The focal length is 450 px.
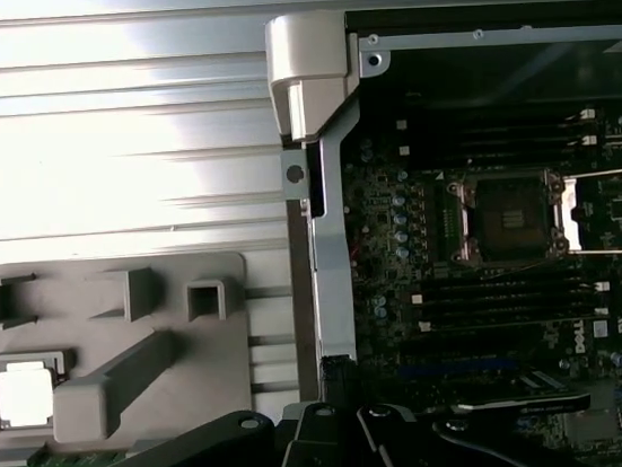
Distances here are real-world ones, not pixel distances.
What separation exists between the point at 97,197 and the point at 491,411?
339 mm

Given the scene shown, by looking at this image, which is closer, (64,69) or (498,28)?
(498,28)

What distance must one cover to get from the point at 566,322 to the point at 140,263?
35.2cm

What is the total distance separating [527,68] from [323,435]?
27.0cm

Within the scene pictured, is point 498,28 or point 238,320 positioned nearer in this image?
point 498,28

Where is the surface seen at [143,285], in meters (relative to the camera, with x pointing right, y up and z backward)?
(-0.132, -0.041, -0.355)

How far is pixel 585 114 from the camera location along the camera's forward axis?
342 mm

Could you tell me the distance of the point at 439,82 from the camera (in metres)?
0.292

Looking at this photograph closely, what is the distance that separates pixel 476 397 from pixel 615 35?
22.5 cm

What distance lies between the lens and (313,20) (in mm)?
204

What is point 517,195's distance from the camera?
35.6cm

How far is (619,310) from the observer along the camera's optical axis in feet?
1.178

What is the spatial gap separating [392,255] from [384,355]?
8.1 cm

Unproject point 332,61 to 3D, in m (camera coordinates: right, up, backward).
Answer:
(0.010, 0.079, -0.205)

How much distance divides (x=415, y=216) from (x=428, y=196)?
1.8cm

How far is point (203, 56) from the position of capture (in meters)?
0.373

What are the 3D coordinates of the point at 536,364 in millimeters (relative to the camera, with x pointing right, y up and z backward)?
(183, -107, -358)

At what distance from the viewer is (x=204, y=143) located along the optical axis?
373mm

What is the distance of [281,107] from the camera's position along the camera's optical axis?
0.817 ft

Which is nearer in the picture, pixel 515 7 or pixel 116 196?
pixel 515 7

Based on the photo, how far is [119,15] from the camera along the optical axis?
14.68 inches
